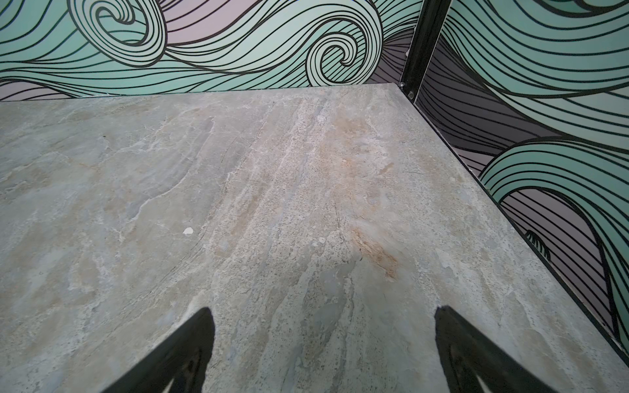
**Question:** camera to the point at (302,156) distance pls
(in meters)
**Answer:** 0.271 m

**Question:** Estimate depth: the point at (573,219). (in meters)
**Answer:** 0.231 m

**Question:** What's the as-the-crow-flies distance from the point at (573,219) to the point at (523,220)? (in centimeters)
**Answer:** 4.8 cm

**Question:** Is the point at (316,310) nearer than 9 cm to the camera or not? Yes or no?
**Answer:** no

